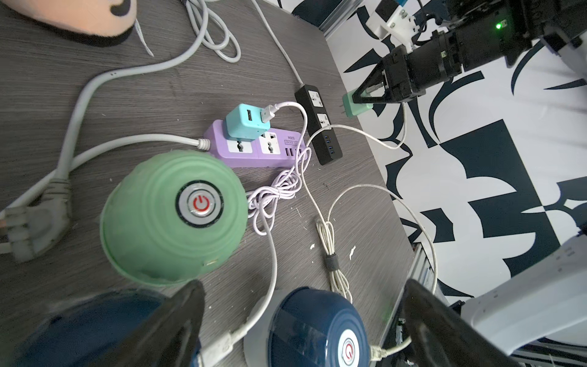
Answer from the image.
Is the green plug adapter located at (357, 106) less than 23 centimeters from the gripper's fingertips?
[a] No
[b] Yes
[a] No
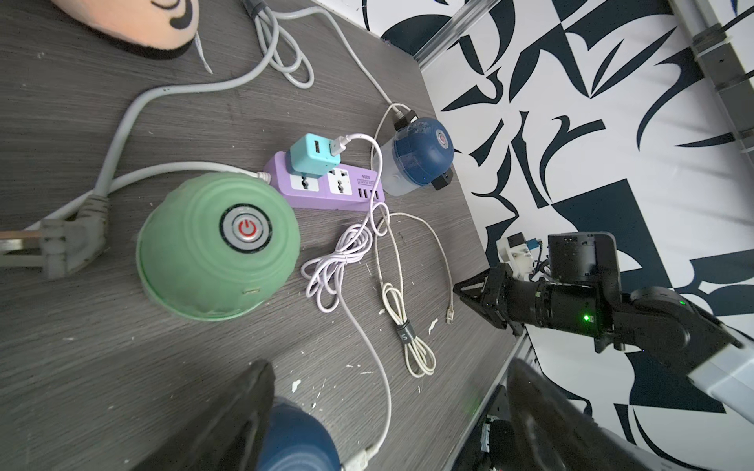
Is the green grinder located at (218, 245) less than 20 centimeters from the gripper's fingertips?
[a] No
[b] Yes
[b] Yes
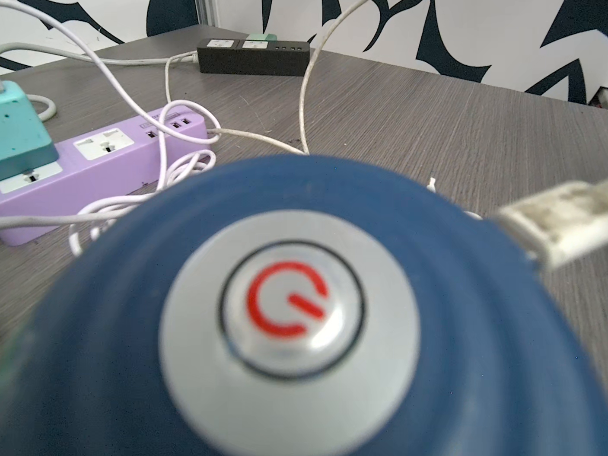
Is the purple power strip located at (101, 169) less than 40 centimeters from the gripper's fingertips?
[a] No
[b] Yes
[b] Yes
